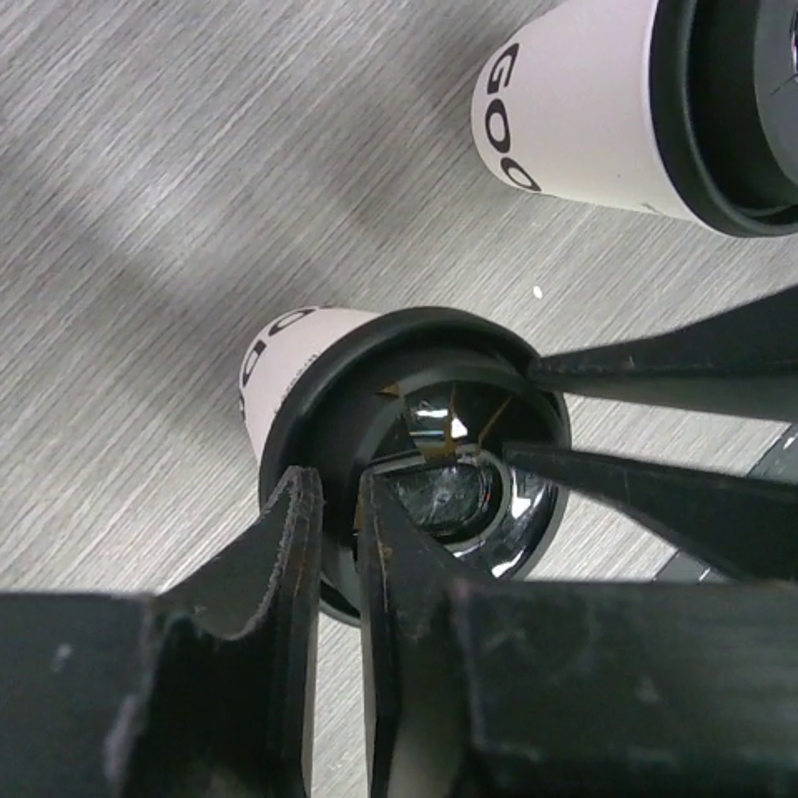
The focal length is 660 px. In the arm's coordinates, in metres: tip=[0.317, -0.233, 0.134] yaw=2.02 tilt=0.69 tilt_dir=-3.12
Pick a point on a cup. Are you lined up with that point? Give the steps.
Cup: pixel (414, 394)
Going straight down, the gripper lands at: (337, 482)
Error right in the picture ≈ 0.019 m
Error up in the picture ≈ 0.019 m
Picture right, in the arm's axes = (cos(yaw), sin(yaw)) = (cos(2.02), sin(2.02)) = (-0.434, 0.901)
Picture up, in the arm's axes = (-sin(yaw), cos(yaw)) = (-0.901, -0.434)
Move = error right × picture right + error up × picture up = 0.019 × (-0.434, 0.901) + 0.019 × (-0.901, -0.434) = (-0.025, 0.009) m
New position = tip + move = (0.317, -0.233) + (-0.025, 0.009) = (0.292, -0.224) m
Distance to move = √((-0.025)² + 0.009²) = 0.027 m
Lined up (within 0.02 m)? 0.027 ≥ 0.02, so no
